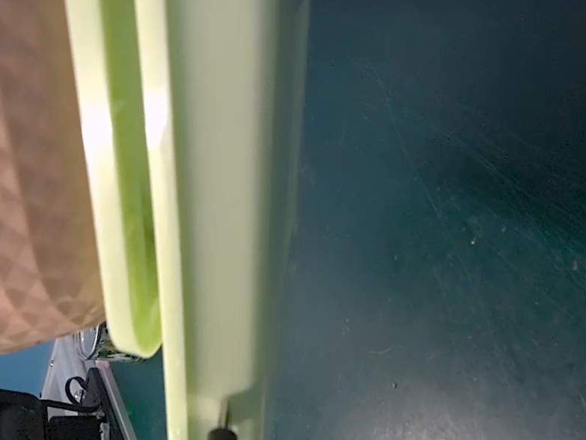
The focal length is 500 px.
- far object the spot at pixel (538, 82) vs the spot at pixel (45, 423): spot at pixel (45, 423)
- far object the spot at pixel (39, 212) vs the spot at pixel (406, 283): spot at pixel (406, 283)
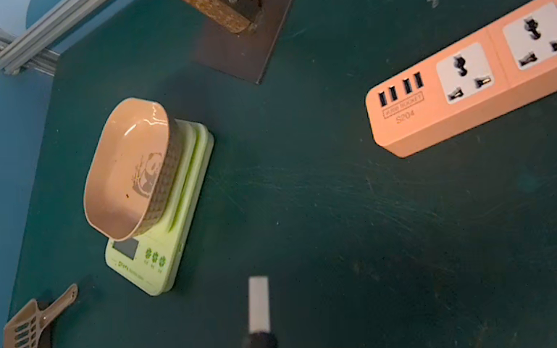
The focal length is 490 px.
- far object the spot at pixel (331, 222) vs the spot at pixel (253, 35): spot at pixel (253, 35)
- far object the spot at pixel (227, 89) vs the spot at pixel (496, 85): spot at pixel (227, 89)
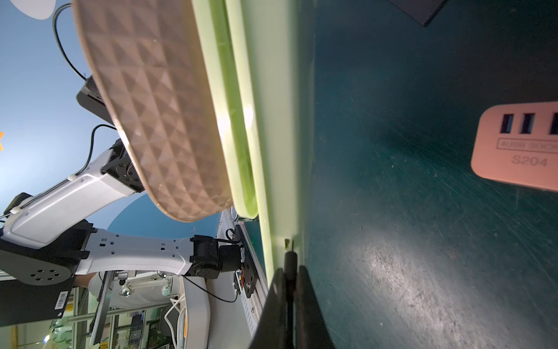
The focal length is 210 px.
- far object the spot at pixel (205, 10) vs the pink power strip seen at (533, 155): pink power strip seen at (533, 155)
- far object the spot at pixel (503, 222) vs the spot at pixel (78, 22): spot at pixel (503, 222)
